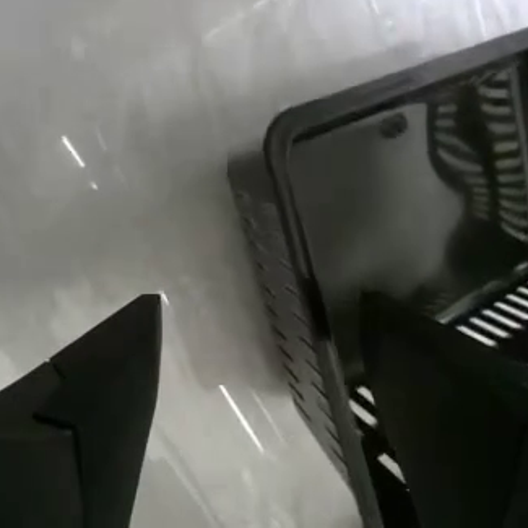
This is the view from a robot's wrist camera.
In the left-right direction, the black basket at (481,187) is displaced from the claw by 0.086 metres right.
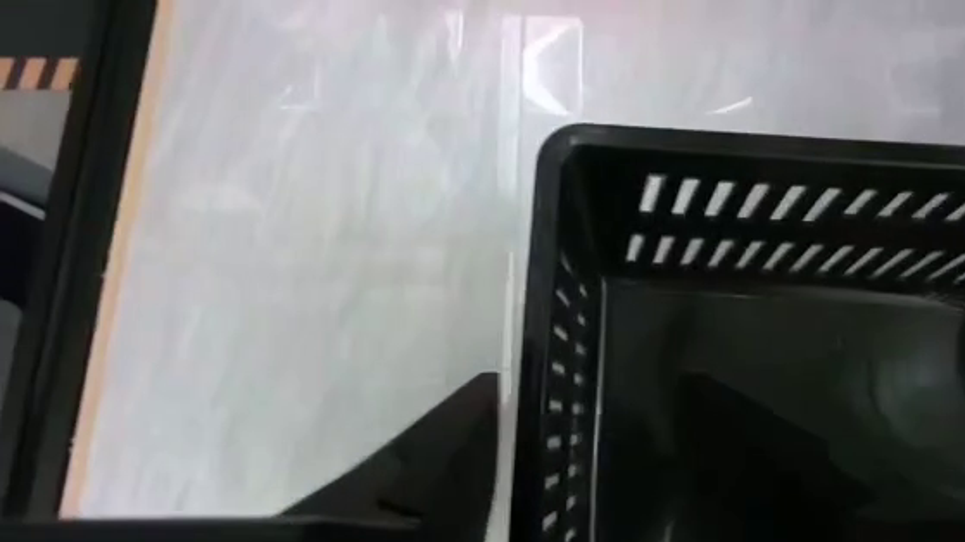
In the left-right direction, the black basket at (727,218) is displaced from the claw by 0.023 metres right.
